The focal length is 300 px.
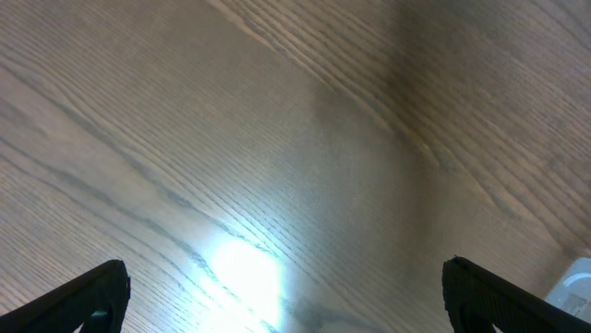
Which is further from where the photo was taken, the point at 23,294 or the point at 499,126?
the point at 23,294

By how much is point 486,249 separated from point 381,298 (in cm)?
12.6

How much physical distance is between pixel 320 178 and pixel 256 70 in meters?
0.136

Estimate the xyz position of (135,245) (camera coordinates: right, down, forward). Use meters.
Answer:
(-0.183, 0.088, 0.337)

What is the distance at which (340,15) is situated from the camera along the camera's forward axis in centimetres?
32.1

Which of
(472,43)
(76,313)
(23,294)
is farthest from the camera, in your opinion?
(23,294)

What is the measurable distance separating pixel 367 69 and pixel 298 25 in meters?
0.088

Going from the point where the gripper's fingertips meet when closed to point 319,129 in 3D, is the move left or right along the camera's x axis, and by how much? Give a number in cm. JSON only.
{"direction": "right", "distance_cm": 2.4}

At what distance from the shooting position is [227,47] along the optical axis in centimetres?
32.5

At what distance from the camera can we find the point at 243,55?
0.325 metres

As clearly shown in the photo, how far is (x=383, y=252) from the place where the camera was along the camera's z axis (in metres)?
0.328

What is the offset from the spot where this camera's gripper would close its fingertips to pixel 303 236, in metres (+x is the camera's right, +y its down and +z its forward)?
(0.008, 0.042, 0.235)

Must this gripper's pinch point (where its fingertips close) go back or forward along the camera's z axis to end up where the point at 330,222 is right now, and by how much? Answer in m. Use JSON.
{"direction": "forward", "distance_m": 0.233}

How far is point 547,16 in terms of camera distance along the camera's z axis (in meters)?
0.314

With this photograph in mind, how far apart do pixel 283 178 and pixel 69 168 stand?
24.2 cm

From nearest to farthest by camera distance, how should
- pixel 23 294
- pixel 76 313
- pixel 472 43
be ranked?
pixel 76 313 < pixel 472 43 < pixel 23 294

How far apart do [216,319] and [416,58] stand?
1.187ft

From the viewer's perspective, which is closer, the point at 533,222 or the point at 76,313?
the point at 76,313

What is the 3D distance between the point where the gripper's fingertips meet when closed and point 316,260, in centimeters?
24.6

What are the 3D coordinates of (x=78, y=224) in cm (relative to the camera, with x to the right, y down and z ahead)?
(-25.0, 6.5, 33.8)

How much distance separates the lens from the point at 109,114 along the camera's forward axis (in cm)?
33.2

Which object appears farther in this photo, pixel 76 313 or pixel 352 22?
pixel 352 22

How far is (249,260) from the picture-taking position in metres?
0.333

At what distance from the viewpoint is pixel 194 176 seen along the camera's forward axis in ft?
1.088

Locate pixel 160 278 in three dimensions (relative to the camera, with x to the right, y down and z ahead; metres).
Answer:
(-0.155, 0.126, 0.337)

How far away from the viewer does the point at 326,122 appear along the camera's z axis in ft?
1.066
